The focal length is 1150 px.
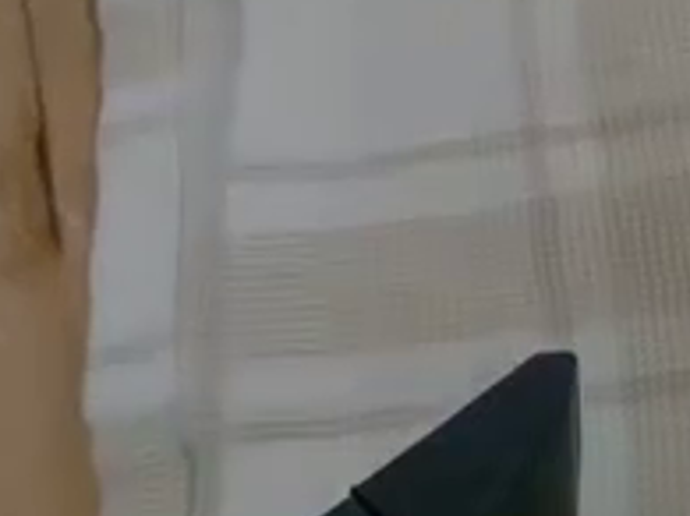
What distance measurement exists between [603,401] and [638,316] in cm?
1.3

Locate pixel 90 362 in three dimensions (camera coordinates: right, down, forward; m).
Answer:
(-0.036, 0.015, 0.189)

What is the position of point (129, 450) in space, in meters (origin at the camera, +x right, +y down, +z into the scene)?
(-0.030, 0.028, 0.181)

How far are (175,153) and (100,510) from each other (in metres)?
0.056

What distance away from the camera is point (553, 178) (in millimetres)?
168

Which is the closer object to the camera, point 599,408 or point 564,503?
point 564,503

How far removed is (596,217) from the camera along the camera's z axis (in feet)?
0.534

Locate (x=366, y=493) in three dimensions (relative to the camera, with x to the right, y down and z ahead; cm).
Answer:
(0.2, 1.5, 7.5)

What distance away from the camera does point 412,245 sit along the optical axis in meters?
0.174

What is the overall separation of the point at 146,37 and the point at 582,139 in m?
0.079

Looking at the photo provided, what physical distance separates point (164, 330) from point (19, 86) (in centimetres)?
6.0

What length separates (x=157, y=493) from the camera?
0.176 meters

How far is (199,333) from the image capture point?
18.3 centimetres

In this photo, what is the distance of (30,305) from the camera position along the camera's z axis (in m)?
0.201

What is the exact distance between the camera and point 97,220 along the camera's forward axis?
0.646 ft

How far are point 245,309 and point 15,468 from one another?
4.2 centimetres

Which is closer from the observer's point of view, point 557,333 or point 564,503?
point 564,503

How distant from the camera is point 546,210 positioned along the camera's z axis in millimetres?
166

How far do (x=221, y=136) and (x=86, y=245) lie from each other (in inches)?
1.10

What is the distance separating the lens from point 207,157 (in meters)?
0.193
